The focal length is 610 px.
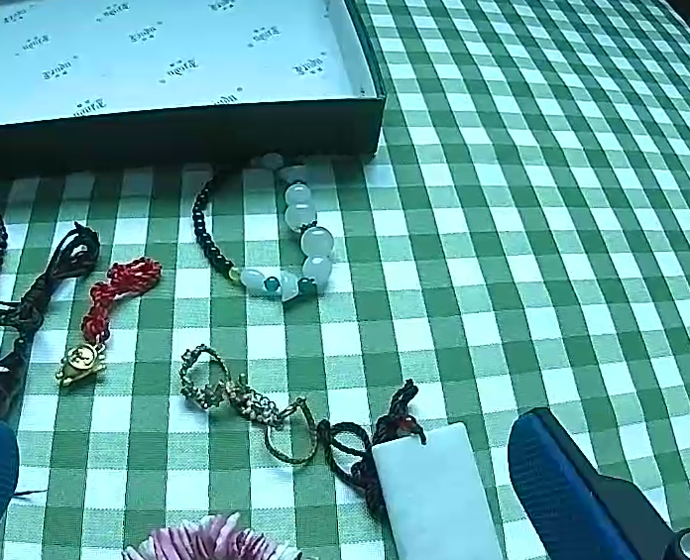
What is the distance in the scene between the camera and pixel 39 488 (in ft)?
0.612

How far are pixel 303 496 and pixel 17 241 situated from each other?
16.9 cm

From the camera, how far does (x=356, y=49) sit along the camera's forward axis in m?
0.312

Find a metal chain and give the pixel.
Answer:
[238, 396]

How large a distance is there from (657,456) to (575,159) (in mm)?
168

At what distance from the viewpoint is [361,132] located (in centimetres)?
28.2

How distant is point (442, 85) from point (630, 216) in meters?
0.130

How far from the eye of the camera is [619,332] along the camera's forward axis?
0.252 metres

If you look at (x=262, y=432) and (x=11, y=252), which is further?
(x=11, y=252)

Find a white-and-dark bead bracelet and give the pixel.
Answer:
[278,233]

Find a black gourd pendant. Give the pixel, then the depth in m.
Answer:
(20,352), 0.208 m

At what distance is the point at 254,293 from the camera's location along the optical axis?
0.244m

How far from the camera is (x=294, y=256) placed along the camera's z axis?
0.258 metres

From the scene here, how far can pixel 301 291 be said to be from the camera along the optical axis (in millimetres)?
244

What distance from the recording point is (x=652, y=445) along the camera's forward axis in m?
0.222

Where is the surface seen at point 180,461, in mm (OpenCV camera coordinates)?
(-56, 64, 201)

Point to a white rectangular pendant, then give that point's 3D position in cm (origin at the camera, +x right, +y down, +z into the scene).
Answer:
(436, 510), at (3.2, 7.7, 19.1)

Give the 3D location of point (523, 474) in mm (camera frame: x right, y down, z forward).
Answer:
(35, 37, 108)

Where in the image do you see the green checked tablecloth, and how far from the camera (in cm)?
(555, 203), 29.2 cm

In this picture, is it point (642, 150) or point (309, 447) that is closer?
point (309, 447)

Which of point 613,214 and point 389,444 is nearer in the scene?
point 389,444

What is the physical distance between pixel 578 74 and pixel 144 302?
1.003 ft

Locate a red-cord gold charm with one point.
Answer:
(82,363)
